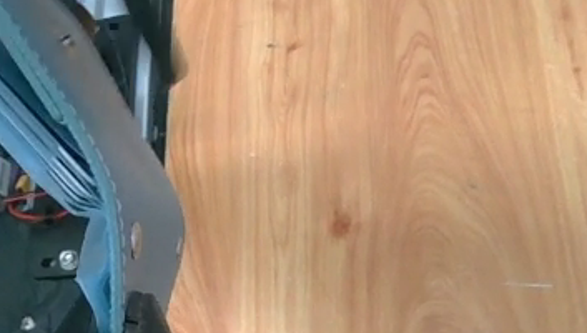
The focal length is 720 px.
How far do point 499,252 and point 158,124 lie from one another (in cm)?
23.3

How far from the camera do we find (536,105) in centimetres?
44.6

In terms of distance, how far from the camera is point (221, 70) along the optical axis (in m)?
0.500

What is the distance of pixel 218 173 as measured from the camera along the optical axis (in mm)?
469

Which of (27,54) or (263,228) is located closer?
(27,54)

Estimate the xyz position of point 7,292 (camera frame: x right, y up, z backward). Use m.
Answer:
(-0.195, -0.086, -0.460)

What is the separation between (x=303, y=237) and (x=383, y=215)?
0.157ft

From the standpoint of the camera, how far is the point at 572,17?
1.525 feet

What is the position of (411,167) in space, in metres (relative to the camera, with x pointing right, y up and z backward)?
(0.067, -0.001, -0.446)

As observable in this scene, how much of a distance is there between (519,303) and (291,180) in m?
0.146

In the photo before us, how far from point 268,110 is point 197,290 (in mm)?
128

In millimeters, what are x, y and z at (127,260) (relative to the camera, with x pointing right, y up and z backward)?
(-29, -16, -122)

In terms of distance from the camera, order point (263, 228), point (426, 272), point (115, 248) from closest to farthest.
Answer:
point (115, 248)
point (426, 272)
point (263, 228)

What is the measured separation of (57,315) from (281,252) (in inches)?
6.00

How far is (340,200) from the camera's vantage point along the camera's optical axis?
17.53 inches

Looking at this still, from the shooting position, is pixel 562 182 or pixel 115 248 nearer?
pixel 115 248

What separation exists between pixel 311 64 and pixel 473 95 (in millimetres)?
102

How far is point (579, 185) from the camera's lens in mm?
423

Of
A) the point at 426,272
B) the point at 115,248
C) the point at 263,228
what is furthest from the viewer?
the point at 263,228

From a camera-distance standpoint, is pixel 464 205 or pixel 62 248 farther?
pixel 62 248

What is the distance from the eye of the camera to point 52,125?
0.129 meters

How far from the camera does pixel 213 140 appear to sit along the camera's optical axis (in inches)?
18.88

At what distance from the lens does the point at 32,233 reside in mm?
473
